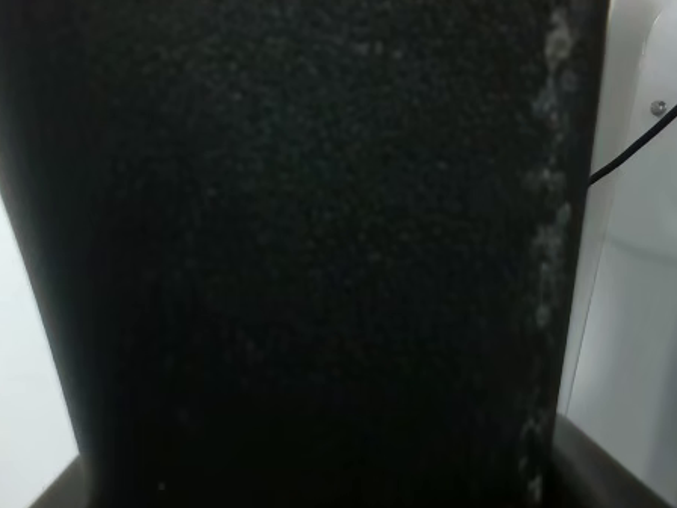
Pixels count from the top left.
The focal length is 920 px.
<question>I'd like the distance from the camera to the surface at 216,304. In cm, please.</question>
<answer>8</answer>
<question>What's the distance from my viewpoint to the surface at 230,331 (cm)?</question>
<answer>8</answer>
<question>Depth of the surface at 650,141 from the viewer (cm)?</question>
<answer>47</answer>
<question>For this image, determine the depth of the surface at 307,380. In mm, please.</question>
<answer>85</answer>
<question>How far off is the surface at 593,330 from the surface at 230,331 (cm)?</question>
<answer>40</answer>
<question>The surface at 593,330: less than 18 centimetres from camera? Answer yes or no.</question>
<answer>No</answer>
